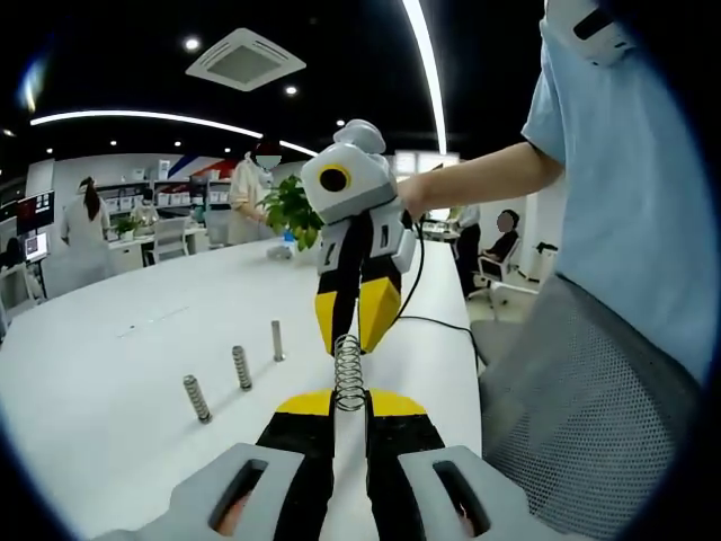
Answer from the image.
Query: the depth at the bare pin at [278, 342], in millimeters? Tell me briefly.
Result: About 298 millimeters.
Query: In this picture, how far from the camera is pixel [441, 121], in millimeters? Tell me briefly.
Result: It's roughly 2938 millimeters from the lens.
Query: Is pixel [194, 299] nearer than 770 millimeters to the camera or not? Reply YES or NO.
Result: YES.
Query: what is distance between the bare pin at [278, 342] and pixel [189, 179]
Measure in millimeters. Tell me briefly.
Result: roughly 4510 millimeters
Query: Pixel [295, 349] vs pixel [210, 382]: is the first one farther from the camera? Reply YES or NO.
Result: YES.
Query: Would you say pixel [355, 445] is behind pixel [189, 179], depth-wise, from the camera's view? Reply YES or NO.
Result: NO.
